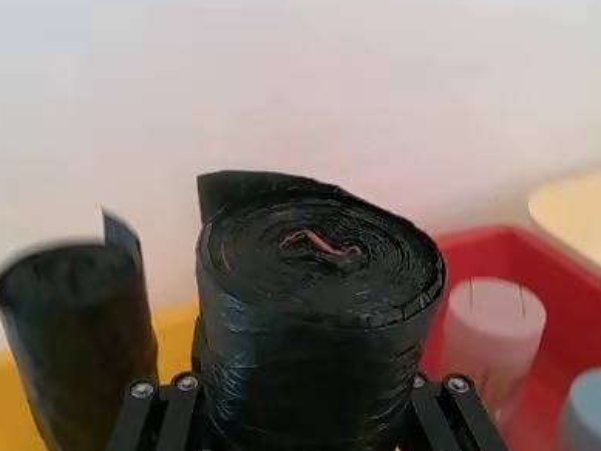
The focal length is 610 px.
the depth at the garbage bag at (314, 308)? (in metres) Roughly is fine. Maybe 0.11 m.
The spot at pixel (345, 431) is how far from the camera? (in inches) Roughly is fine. Approximately 5 in.
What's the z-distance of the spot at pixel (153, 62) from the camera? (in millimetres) Maybe 314 mm.
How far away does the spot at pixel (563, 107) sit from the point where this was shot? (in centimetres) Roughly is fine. Maybe 51 cm.
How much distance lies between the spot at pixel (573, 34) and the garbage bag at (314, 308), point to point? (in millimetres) roughly 449 mm
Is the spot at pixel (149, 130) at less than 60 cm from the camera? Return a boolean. True
